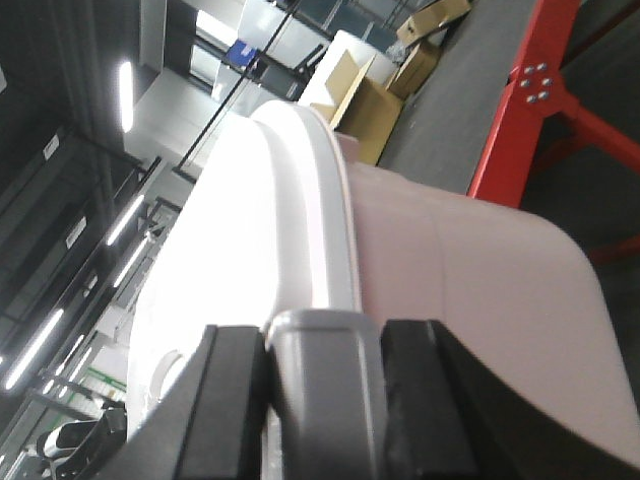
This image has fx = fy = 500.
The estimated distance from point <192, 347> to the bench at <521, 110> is 96.3 centimetres.
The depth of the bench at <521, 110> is 99.7 centimetres.
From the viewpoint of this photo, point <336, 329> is 10.5 centimetres away.
